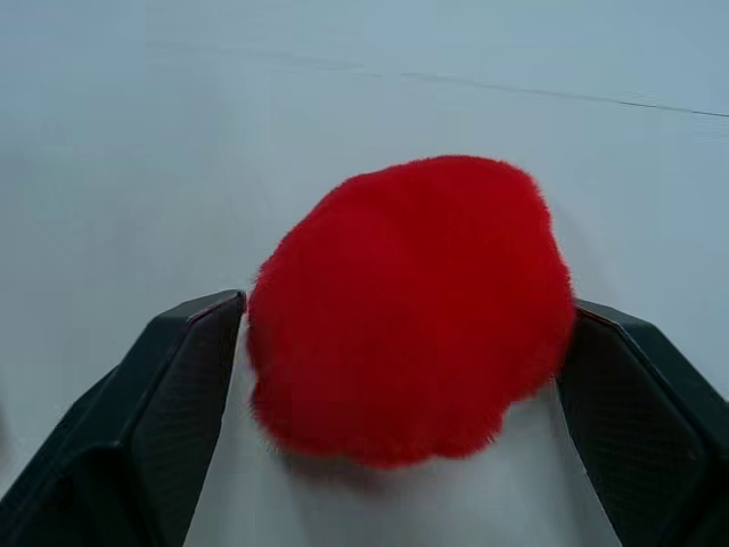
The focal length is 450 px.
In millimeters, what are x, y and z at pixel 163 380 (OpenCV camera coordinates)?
(-27, 15, 61)

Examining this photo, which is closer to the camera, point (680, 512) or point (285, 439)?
point (680, 512)

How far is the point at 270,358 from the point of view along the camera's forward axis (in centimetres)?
8.4

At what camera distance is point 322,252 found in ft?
0.281

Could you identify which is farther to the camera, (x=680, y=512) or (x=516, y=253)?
(x=516, y=253)

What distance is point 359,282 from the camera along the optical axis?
0.266 ft

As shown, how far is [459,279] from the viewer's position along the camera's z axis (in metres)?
0.079

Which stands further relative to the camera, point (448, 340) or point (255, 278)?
point (255, 278)

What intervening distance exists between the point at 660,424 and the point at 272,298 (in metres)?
0.066

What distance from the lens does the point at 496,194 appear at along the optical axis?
0.294ft

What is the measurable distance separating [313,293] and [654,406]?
0.056 meters

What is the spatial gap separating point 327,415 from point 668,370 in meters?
0.052

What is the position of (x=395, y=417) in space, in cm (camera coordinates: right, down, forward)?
(0.6, 2.3, 7.1)

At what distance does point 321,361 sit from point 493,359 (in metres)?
0.030

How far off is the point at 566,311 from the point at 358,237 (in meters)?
0.042

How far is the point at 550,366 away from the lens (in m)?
0.081

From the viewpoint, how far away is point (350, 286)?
8.1 cm

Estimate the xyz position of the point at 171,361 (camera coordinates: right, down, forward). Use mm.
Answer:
(-27, 13, 64)

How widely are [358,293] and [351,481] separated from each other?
0.128ft

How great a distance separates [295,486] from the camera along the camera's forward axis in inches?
3.51

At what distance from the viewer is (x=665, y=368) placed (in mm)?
64
